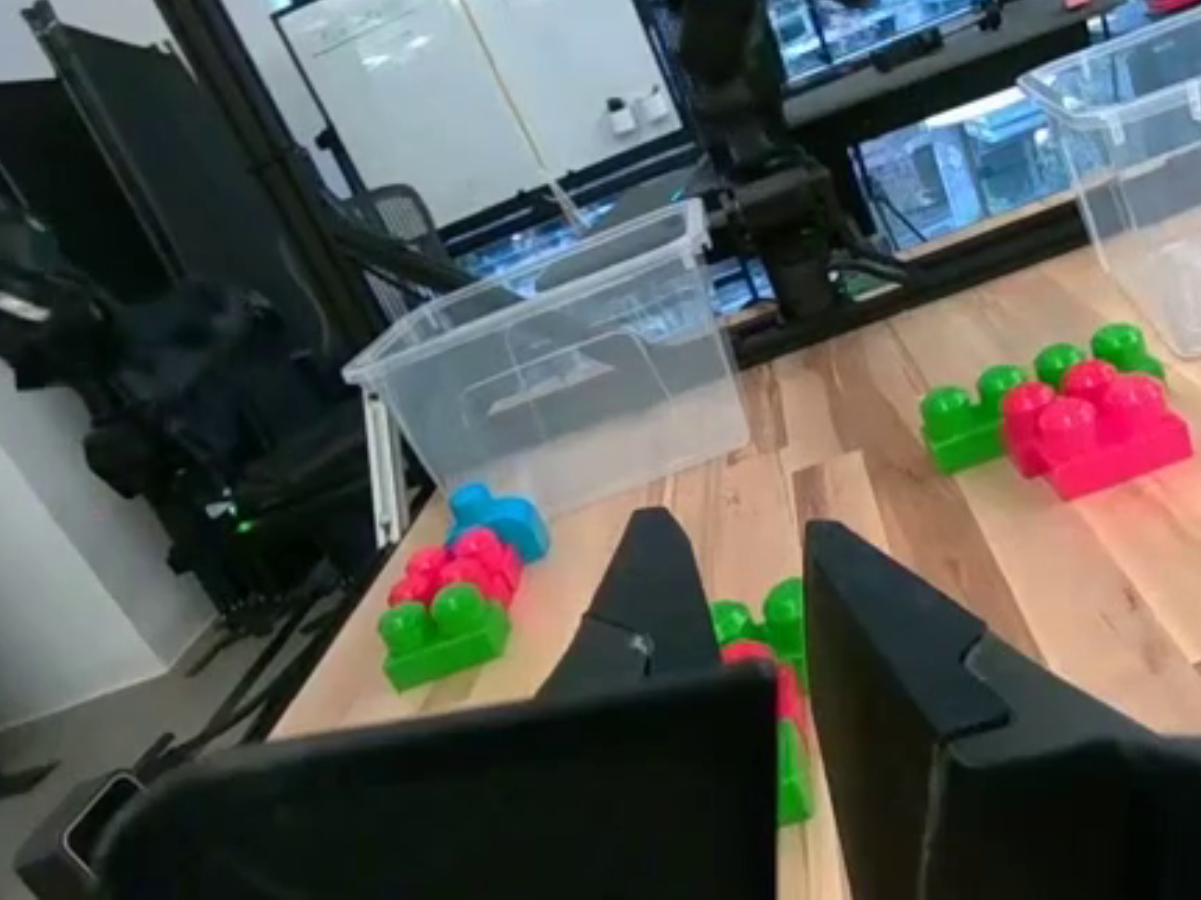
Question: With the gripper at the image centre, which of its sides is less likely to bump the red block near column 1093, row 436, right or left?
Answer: Left

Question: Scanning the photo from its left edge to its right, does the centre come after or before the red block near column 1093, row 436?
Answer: Before

